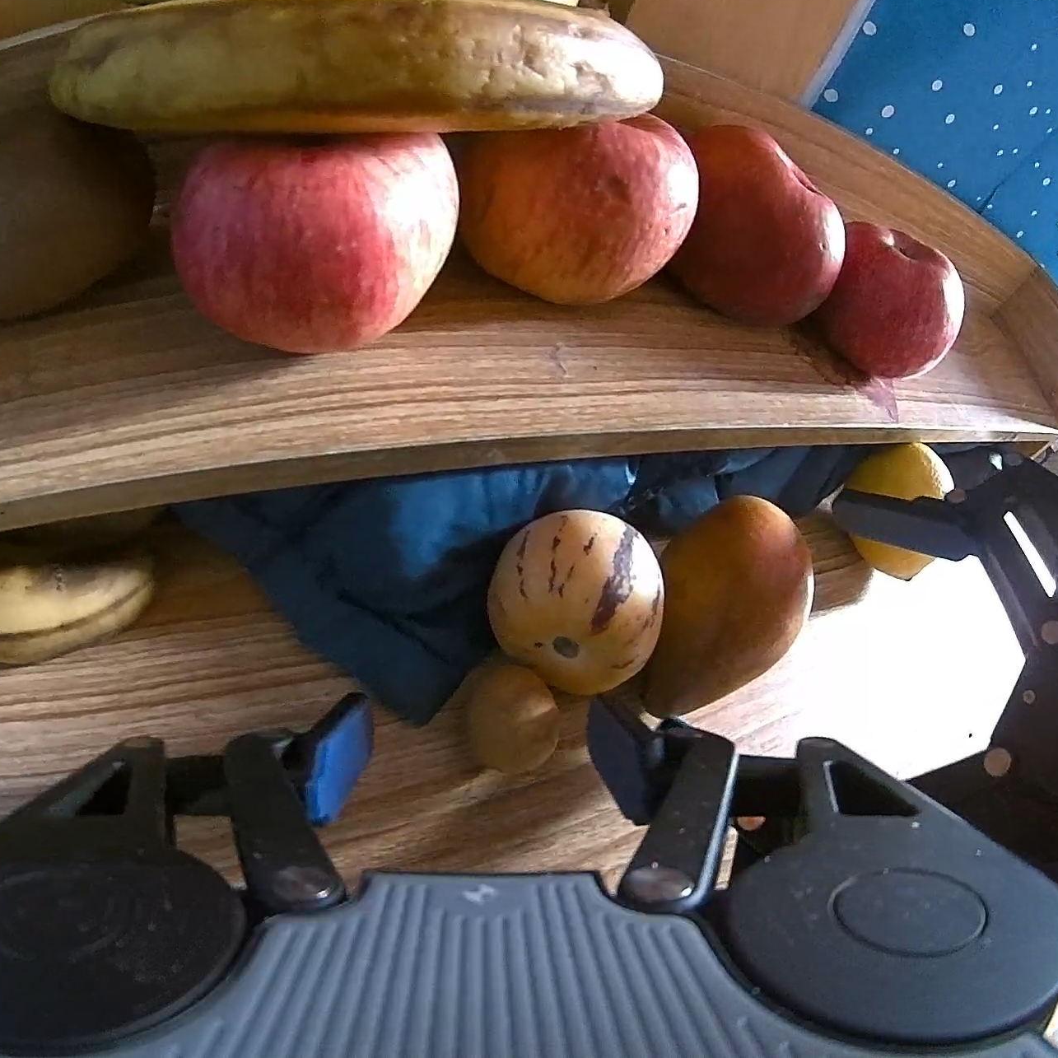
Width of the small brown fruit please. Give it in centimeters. Around 2.6 centimetres.
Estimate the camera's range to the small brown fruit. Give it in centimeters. Around 15.5 centimetres.
